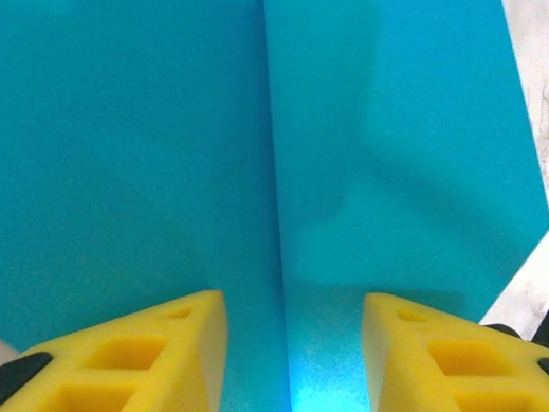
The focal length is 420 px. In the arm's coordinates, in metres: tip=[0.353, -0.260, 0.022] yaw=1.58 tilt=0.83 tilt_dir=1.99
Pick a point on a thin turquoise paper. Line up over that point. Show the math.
Thin turquoise paper: pixel (398, 123)
Going straight down, the gripper lands at: (285, 308)
Error right in the picture ~ 0.016 m
Error up in the picture ~ 0.044 m
Picture right, in the arm's axes = (cos(yaw), sin(yaw)) = (cos(1.58), sin(1.58)) = (-0.009, 1.000)
Picture up, in the arm's axes = (-sin(yaw), cos(yaw)) = (-1.000, -0.009)
Move = error right * picture right + error up * picture up = 0.016 * (-0.009, 1.000) + 0.044 * (-1.000, -0.009) = (-0.044, 0.016) m
Goal = tip + move = (0.353, -0.260) + (-0.044, 0.016) = (0.309, -0.244) m
Length of the move = sqrt((-0.044)**2 + 0.016**2) = 0.047 m
Lined up already (within 0.02 m)? 0.047 >= 0.02, so no
